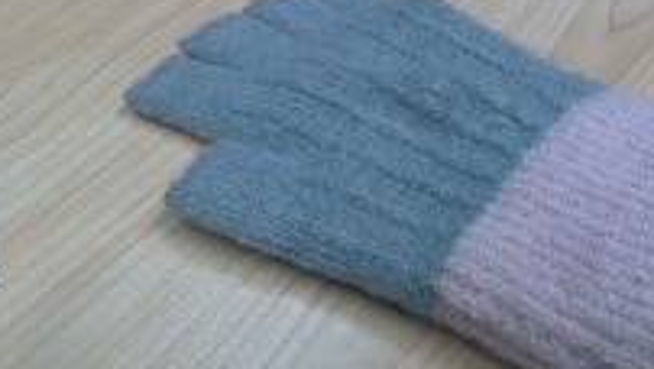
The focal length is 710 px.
pixel (x=344, y=56) depth from viewpoint	20 cm
depth reading for pixel (x=205, y=108)	19 cm
pixel (x=338, y=302) depth estimate	15 cm
range pixel (x=208, y=30) to pixel (x=338, y=302)	10 cm
distance camera to pixel (x=108, y=4)	24 cm
